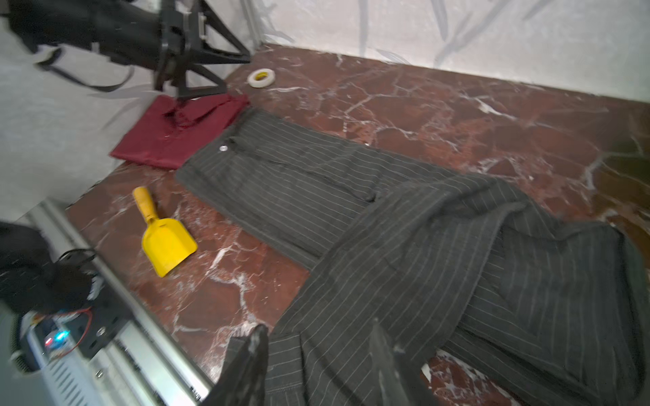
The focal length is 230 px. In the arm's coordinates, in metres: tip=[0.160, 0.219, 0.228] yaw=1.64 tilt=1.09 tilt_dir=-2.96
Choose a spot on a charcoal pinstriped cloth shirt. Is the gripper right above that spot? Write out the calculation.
Charcoal pinstriped cloth shirt: pixel (427, 248)
Going straight down, the gripper lands at: (352, 360)
Offset right in the picture ≈ 0.116 m
Offset up in the picture ≈ 0.120 m
Picture right, in the arm's axes = (cos(yaw), sin(yaw)) = (cos(1.64), sin(1.64)) = (-0.069, 0.998)
Picture up, in the arm's axes = (-sin(yaw), cos(yaw)) = (-0.998, -0.069)
Move = offset right × picture right + offset up × picture up = 0.116 × (-0.069, 0.998) + 0.120 × (-0.998, -0.069) = (-0.128, 0.107) m
Target = tip + move = (0.160, 0.219) + (-0.128, 0.107) = (0.032, 0.326) m
Length of the move = √((-0.128)² + 0.107²) = 0.167 m
Lined up (within 0.02 m)? 0.167 ≥ 0.02, so no
